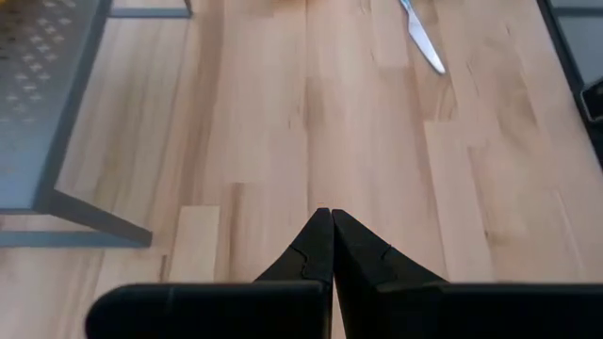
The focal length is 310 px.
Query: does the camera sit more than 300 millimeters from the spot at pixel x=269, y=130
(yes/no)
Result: yes
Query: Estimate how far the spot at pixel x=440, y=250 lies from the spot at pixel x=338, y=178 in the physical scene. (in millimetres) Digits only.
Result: 127
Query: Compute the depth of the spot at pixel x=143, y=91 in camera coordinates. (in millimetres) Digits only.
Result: 371
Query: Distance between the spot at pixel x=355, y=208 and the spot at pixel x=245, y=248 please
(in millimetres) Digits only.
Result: 120
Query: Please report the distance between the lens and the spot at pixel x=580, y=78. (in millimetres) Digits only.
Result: 383
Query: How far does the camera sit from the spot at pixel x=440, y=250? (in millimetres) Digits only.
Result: 307
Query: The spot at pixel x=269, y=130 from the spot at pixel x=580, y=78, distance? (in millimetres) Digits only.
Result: 398
